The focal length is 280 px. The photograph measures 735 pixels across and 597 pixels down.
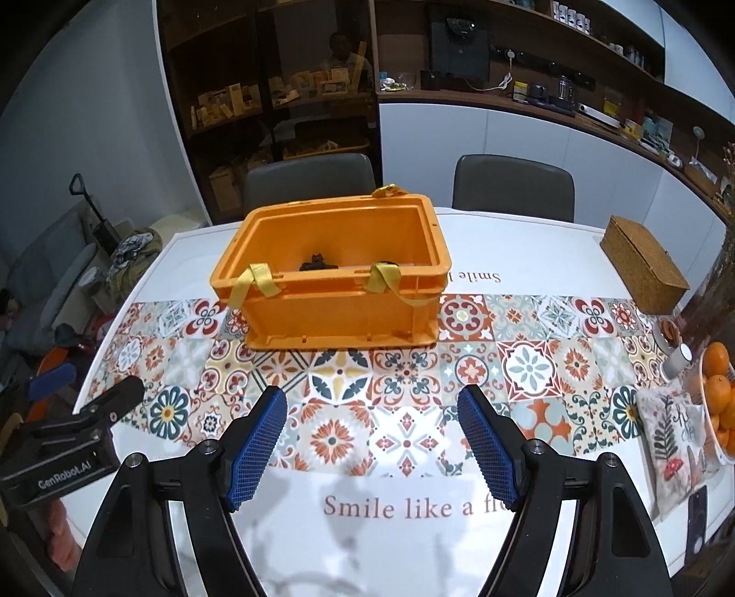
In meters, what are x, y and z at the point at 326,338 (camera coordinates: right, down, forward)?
(-0.065, 0.032, 0.407)

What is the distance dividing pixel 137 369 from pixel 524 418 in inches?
26.01

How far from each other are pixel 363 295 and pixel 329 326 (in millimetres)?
93

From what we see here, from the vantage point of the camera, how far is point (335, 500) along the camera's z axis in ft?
0.91

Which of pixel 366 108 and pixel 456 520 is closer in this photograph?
pixel 456 520

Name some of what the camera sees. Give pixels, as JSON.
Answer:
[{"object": "woven box", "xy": [643, 271]}, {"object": "printed cloth", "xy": [671, 432]}, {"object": "small bottle", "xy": [678, 363]}]

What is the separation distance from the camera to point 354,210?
0.42 meters

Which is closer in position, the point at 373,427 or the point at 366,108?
the point at 373,427

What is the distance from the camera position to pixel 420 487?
281mm

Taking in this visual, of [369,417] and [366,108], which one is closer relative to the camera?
[369,417]

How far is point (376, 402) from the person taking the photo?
14.04 inches

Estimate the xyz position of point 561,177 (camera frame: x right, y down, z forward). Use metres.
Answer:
(0.524, -0.384, 0.583)

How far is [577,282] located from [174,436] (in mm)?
784

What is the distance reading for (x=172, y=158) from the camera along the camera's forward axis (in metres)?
1.16

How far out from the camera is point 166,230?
128.9 centimetres

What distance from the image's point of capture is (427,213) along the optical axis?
378 millimetres

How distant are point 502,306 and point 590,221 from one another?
116.5 cm

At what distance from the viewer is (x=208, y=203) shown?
113.0 centimetres
